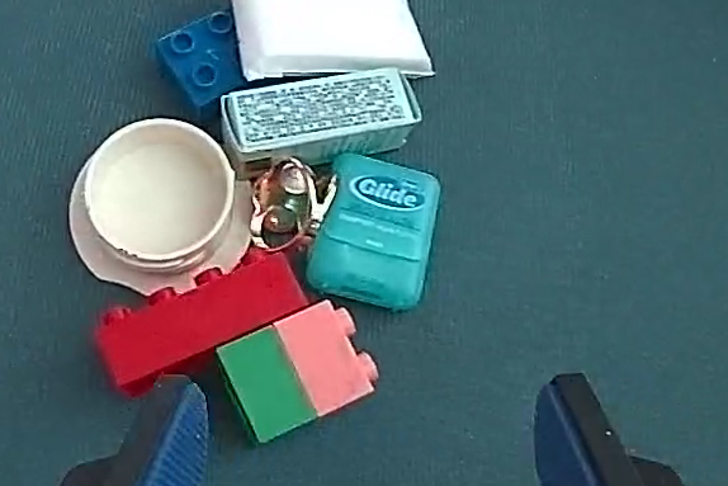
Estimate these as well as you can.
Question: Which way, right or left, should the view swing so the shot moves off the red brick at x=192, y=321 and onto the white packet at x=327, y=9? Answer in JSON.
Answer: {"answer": "right"}

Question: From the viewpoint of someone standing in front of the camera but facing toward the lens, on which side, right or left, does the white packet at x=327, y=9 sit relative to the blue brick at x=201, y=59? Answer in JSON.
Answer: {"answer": "left"}

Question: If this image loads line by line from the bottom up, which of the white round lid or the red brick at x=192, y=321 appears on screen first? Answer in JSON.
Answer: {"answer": "the red brick"}

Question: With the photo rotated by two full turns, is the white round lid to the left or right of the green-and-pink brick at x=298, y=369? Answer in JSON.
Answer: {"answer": "left"}

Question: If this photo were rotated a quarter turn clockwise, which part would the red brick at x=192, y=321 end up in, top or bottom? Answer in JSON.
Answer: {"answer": "top"}

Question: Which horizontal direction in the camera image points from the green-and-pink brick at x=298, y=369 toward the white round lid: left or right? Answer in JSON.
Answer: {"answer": "left"}

